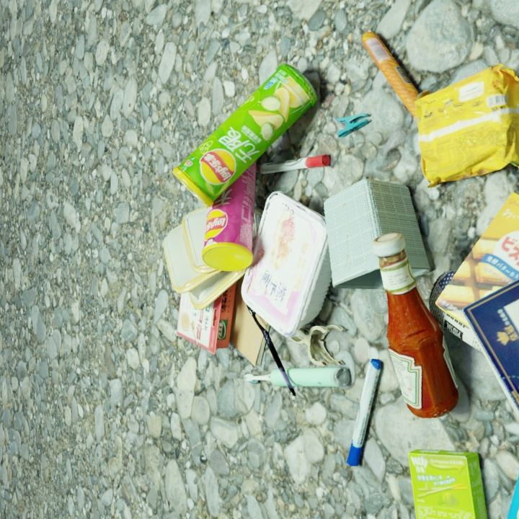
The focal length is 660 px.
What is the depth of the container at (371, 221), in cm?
78.4
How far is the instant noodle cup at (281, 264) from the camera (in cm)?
91.0
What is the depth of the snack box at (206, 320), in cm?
107.1
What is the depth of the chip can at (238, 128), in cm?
90.4
